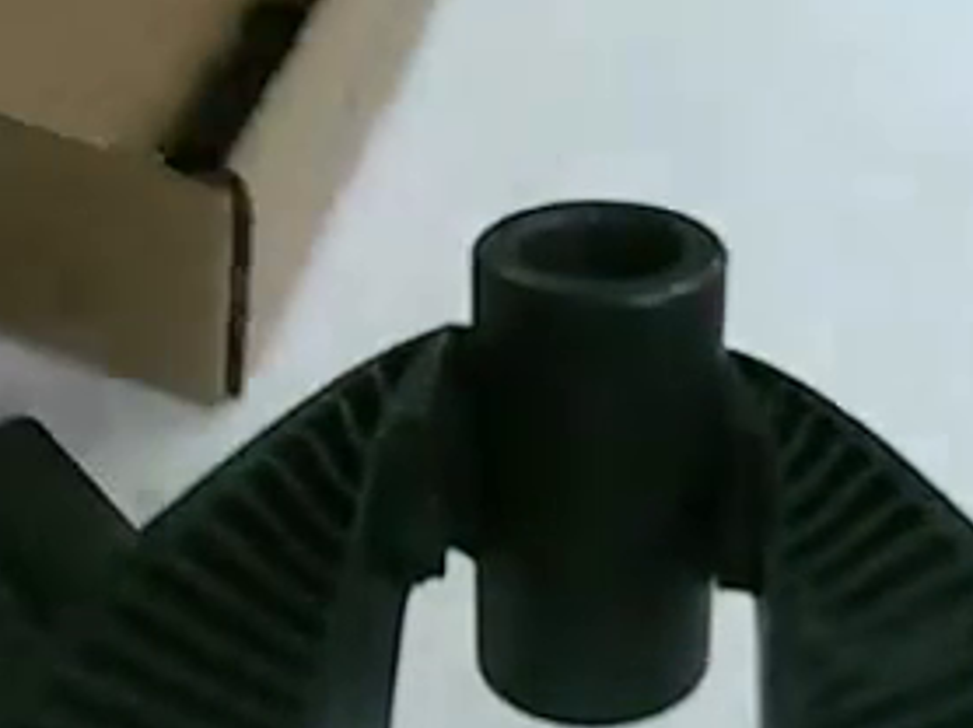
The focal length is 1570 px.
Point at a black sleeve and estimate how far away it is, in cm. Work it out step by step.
Pixel: (596, 435)
Opposite edges: (598, 726), (610, 205)
Apparent size = sqrt((610 - 598)^2 + (726 - 205)^2) = 521 px
Actual size ≈ 4.1 cm
Distance = focal length * actual size / apparent size = 1570 * 4.1 / 521 = 12.4 cm
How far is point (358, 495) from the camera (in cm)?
10.6
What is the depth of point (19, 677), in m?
0.089
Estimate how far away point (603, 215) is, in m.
0.126
